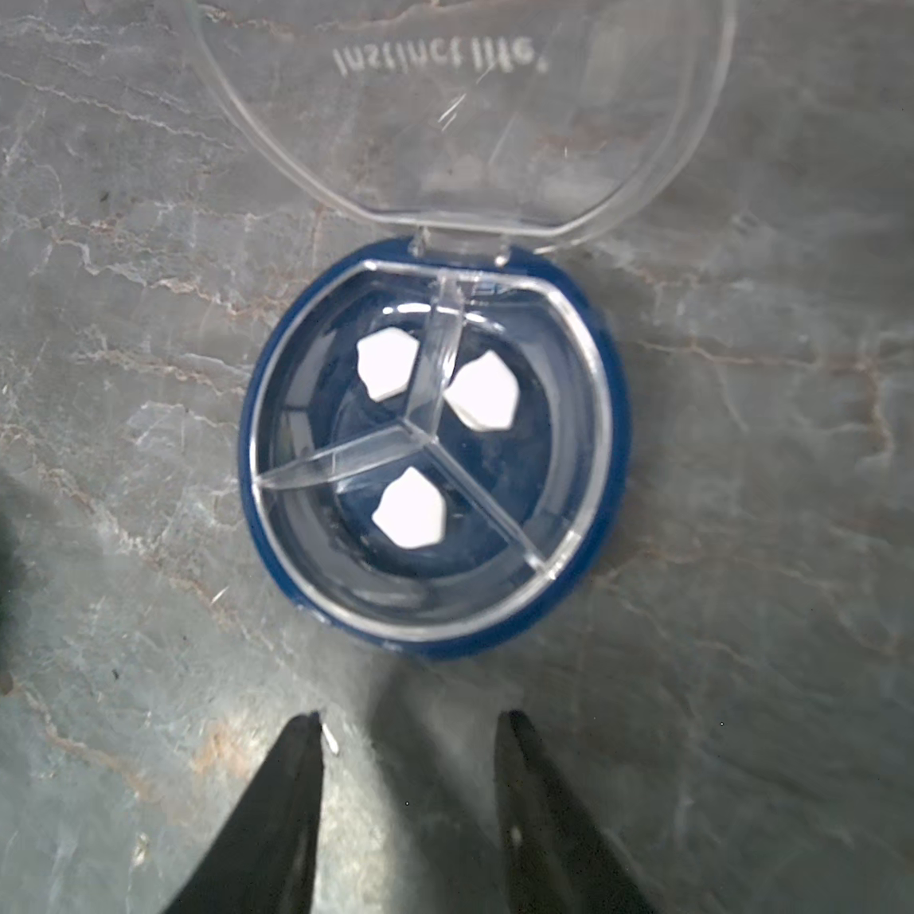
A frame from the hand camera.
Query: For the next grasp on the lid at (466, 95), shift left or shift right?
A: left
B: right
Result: B
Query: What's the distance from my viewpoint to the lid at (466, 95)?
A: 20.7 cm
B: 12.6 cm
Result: B
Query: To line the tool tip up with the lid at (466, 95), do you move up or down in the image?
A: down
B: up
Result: B
